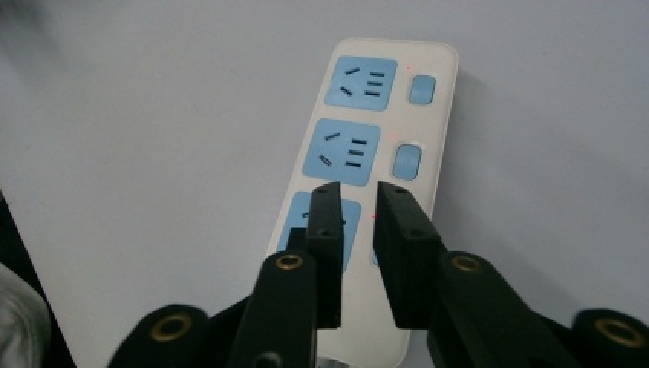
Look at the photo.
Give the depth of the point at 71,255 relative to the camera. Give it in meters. 0.220m.
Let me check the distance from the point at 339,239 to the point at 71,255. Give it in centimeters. 22.7cm.
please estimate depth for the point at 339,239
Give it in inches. 3.0in.
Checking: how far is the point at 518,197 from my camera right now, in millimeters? 171mm.
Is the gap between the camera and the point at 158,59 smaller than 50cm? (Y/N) Y.
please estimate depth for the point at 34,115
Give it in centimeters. 27.7cm.
